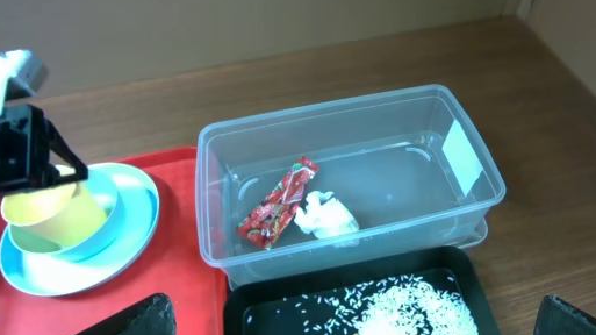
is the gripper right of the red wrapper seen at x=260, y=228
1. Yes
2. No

1. Yes

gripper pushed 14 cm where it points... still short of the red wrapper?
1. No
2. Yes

2. Yes

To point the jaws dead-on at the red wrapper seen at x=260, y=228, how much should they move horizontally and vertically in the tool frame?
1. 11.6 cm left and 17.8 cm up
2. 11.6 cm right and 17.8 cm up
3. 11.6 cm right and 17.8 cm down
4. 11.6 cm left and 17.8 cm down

4. 11.6 cm left and 17.8 cm down

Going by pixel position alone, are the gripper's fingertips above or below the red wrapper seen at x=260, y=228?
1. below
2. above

1. below

